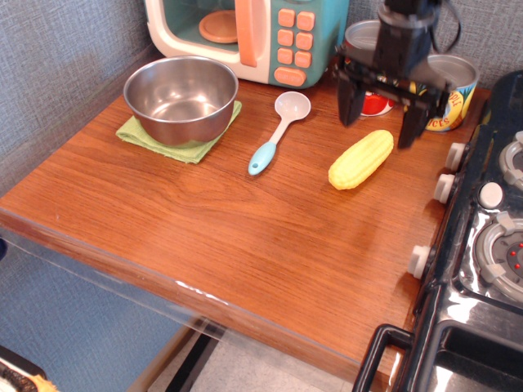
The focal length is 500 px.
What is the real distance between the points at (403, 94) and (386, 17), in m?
0.068
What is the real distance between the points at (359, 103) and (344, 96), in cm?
2.7
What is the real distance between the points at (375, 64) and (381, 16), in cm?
4.2
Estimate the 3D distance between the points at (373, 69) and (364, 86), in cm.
2.5
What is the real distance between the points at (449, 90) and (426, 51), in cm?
4.7
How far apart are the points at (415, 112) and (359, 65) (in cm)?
6.4
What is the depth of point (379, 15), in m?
0.362
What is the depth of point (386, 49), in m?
0.378
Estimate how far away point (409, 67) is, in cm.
38.2
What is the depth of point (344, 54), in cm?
41.0
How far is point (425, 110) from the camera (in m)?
0.385
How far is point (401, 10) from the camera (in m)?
0.353
